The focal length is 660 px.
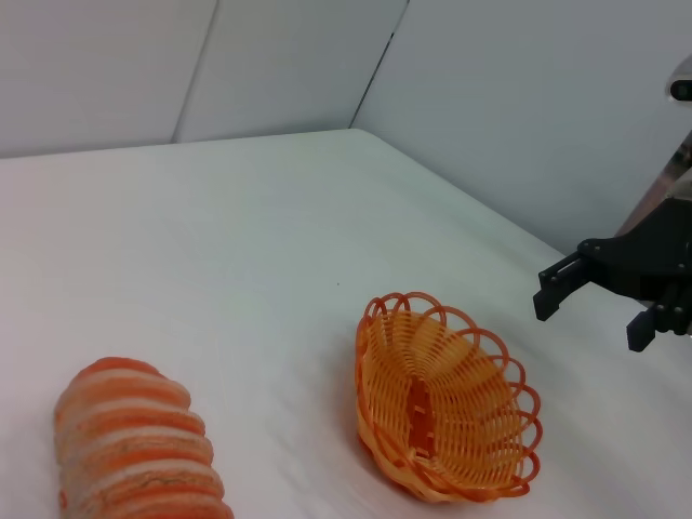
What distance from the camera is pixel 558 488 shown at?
43.2 centimetres

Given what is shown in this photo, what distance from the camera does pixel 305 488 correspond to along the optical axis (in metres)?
0.339

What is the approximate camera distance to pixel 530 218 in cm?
87.0

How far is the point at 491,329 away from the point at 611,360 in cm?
14.1

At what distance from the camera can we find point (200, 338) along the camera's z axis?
0.400 meters

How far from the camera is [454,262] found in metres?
0.673

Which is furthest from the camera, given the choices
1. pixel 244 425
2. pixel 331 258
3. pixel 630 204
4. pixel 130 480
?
pixel 630 204

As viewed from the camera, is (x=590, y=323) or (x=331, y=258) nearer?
(x=331, y=258)

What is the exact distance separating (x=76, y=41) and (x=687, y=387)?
62.7cm

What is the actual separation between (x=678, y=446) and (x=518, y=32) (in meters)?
0.508

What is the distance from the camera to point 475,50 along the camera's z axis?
2.751ft

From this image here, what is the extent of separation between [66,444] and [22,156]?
286 millimetres

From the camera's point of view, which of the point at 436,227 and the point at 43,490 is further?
the point at 436,227

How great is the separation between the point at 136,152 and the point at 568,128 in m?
0.523

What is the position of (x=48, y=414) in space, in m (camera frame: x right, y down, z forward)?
(-0.135, 0.071, 0.309)

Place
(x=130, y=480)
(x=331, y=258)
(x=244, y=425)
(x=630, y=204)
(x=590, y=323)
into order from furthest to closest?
(x=630, y=204) > (x=590, y=323) > (x=331, y=258) > (x=244, y=425) > (x=130, y=480)

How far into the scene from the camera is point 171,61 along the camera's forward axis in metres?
0.545

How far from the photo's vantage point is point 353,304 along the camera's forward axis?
1.683 feet

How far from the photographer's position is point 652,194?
2.611ft

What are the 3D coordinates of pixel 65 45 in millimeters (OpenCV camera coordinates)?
(-185, -147, 450)

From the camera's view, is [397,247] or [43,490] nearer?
[43,490]

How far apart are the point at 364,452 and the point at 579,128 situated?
1.902 ft

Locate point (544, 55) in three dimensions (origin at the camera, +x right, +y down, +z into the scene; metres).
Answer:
(0.248, -0.250, 0.803)
